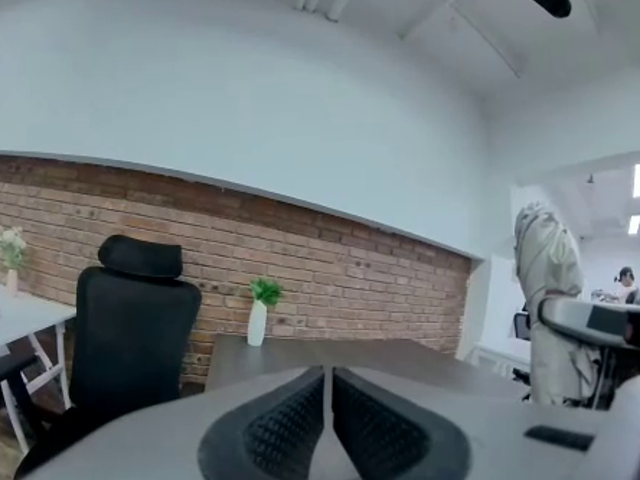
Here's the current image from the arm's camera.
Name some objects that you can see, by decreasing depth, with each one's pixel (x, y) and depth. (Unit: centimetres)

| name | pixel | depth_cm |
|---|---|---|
| white table | [512, 352] | 117.9 |
| green plant | [267, 291] | 90.9 |
| white vase | [255, 333] | 89.5 |

